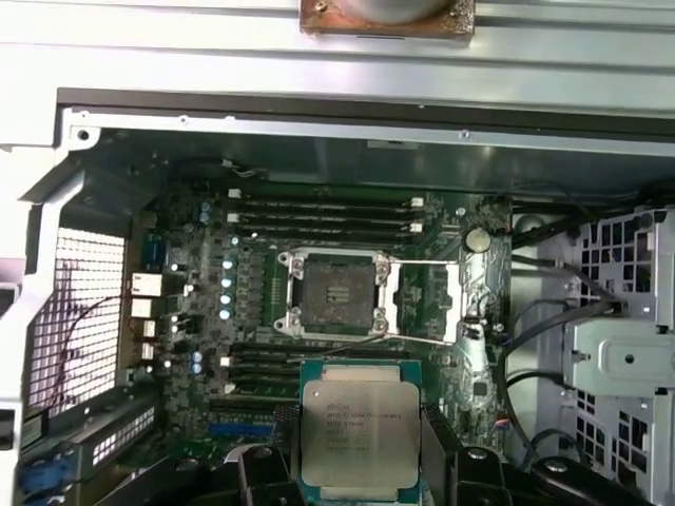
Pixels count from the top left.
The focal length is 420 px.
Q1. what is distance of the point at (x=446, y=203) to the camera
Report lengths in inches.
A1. 13.8 inches

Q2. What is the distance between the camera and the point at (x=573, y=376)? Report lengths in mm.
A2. 266 millimeters

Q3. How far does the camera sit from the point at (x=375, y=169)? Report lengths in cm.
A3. 29.6 centimeters

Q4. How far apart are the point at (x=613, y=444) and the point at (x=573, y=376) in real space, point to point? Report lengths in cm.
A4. 8.5 centimeters

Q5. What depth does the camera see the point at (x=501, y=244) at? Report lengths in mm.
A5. 350 millimeters

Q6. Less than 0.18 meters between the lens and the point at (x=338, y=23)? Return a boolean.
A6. false

